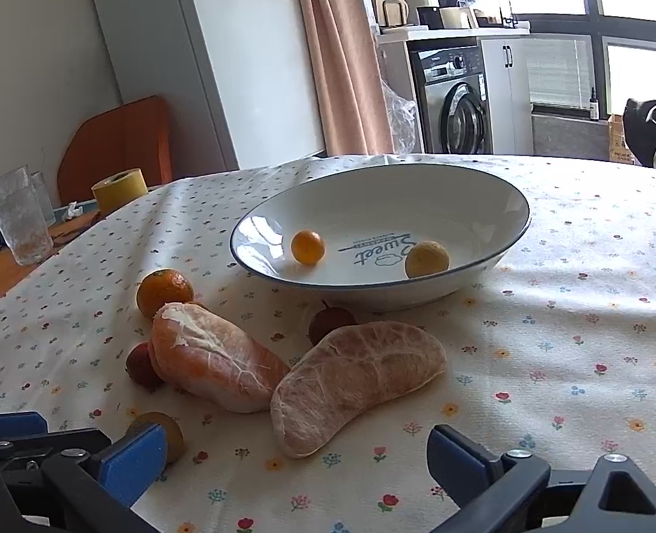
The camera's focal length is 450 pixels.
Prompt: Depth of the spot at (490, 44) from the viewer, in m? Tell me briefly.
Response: The estimated depth of the spot at (490, 44) from the camera is 1.976 m.

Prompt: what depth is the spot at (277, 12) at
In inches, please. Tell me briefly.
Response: In camera coordinates, the spot at (277, 12) has a depth of 43.4 in.

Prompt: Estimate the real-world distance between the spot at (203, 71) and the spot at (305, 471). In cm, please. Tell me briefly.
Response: The spot at (203, 71) and the spot at (305, 471) are 106.9 cm apart.

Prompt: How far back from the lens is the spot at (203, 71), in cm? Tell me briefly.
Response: Seen from the camera, the spot at (203, 71) lies at a depth of 102.1 cm.

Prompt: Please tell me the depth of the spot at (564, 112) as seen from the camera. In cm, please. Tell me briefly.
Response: The spot at (564, 112) is at a depth of 241.3 cm.

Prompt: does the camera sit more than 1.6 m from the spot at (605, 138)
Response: yes

